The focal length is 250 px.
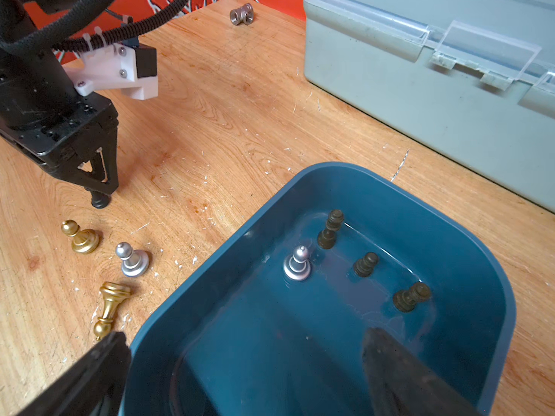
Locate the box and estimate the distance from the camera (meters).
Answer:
[478,259], 0.205 meters

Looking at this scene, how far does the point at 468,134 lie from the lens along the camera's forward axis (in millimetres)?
305

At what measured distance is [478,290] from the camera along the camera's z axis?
0.205 m

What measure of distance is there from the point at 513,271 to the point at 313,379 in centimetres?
21.5

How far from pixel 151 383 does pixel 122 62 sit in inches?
9.46

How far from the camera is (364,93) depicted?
358 millimetres

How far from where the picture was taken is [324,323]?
0.227 m

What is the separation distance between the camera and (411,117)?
13.23 inches

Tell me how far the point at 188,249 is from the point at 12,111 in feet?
0.554

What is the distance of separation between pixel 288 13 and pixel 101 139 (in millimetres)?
569

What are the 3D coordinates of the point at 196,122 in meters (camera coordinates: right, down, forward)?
(-0.120, -0.117, 0.354)

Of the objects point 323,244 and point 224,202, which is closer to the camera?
point 323,244

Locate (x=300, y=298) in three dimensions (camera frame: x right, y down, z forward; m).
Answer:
(0.019, 0.075, 0.236)

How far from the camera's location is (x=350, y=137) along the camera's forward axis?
35.8 cm

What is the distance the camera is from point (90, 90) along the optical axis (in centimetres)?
18.8

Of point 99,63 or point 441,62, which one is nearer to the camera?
point 99,63

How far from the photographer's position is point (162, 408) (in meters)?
0.173

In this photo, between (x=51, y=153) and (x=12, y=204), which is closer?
(x=51, y=153)
